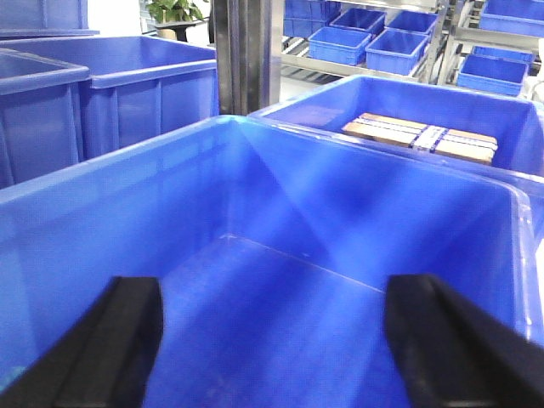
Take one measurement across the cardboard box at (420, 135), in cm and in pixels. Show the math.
Physical size ≈ 25.3 cm
Opposite edges: (351, 121), (495, 151)
Apparent size = √((495 − 351)² + (151 − 121)²) = 147 px
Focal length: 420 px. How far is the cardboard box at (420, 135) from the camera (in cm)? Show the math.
Distance = focal length × physical size ÷ apparent size = 420 × 25.3 ÷ 147 = 72.3 cm
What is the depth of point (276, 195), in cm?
49.7
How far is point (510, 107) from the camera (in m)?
0.756
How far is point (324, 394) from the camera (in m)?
0.350
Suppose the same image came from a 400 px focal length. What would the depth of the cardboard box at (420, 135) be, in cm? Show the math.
Distance = focal length × physical size ÷ apparent size = 400 × 25.3 ÷ 147 = 68.8 cm
